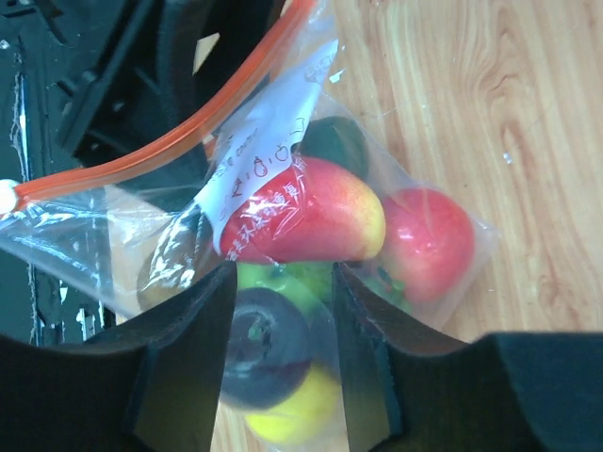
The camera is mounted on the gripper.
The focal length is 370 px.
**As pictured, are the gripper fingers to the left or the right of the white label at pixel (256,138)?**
Right.

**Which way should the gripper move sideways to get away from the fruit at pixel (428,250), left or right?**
Left.

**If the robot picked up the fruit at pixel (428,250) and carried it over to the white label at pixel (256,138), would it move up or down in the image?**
Up.

